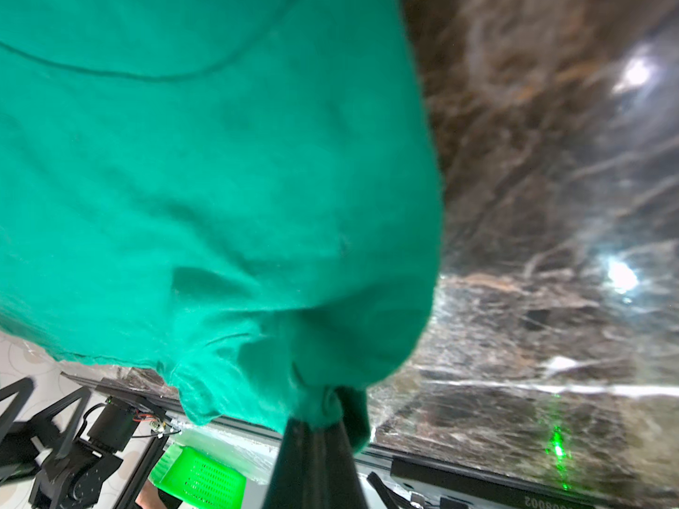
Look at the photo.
Identify the one closer to the camera: point (517, 395) or point (595, 331). Answer in JSON. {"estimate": "point (595, 331)"}
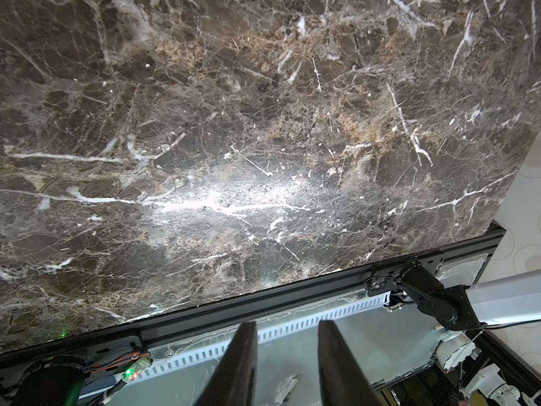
Identify the one closer to the camera: point (366, 299) or point (462, 39). Answer in JSON. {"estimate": "point (462, 39)"}
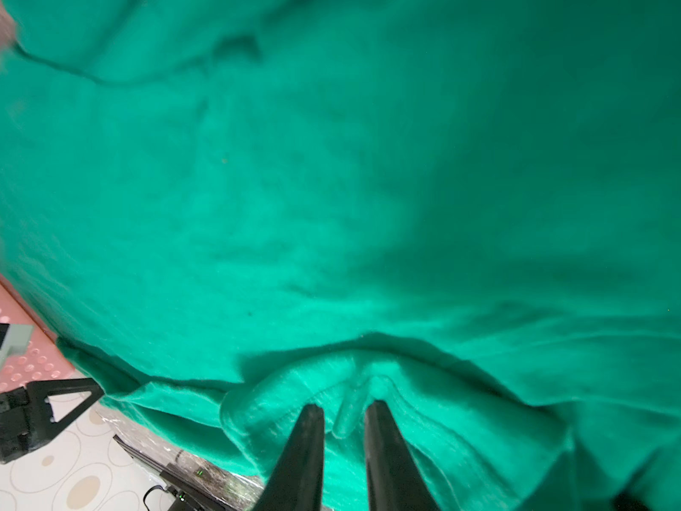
Identify the one closer to the camera: point (600, 344) or point (20, 311). Answer in JSON. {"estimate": "point (600, 344)"}
